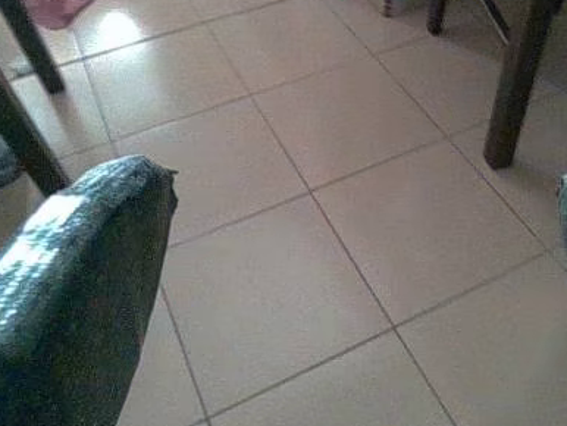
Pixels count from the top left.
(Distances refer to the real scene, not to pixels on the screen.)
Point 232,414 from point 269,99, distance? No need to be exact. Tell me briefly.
Just about 57 cm.
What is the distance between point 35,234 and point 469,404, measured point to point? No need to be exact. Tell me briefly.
Close to 78 cm.
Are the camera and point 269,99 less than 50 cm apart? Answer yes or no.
No
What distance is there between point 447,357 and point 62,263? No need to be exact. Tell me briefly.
I get 79 cm.
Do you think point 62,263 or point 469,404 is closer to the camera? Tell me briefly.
Point 62,263 is the nearer one.
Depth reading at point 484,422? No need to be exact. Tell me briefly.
Maybe 75 cm.
